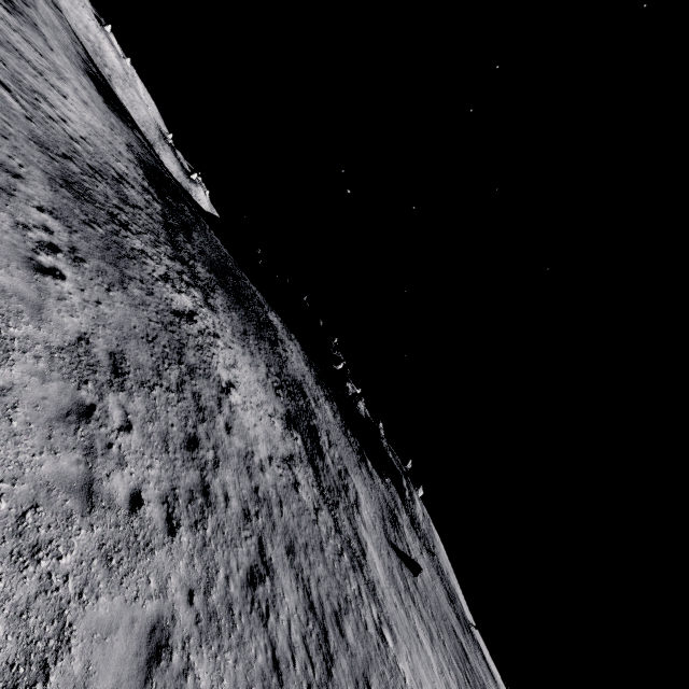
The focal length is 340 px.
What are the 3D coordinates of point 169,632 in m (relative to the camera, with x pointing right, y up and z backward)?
(-2.78, -4.58, -5.48)

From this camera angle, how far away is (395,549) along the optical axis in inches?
1406

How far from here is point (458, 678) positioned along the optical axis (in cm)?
3005

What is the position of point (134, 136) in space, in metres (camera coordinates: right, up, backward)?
(-27.55, 27.27, -45.09)

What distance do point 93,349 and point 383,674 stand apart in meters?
16.3

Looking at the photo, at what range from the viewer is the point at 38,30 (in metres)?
28.0

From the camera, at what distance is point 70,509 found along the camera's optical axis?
5.07 m

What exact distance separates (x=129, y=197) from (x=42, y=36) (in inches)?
771

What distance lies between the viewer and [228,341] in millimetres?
23562

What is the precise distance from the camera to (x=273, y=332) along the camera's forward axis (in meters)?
43.0

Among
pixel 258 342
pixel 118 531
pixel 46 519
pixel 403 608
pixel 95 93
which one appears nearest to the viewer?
pixel 46 519

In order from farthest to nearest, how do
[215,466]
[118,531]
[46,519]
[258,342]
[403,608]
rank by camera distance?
[258,342] → [403,608] → [215,466] → [118,531] → [46,519]

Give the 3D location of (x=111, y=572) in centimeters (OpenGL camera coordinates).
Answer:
(-346, -338, -511)

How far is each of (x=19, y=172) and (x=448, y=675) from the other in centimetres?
3991

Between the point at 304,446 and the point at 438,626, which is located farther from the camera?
the point at 438,626

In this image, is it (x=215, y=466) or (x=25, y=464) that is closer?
(x=25, y=464)

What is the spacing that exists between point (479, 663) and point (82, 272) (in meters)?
60.4

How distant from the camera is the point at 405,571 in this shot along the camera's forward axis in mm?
34375

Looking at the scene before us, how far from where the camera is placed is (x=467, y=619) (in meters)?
55.4

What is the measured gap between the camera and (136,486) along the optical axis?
682 cm

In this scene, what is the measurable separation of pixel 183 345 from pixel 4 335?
30.2ft

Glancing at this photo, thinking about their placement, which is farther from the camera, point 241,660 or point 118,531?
point 241,660

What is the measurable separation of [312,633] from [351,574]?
8.65 m
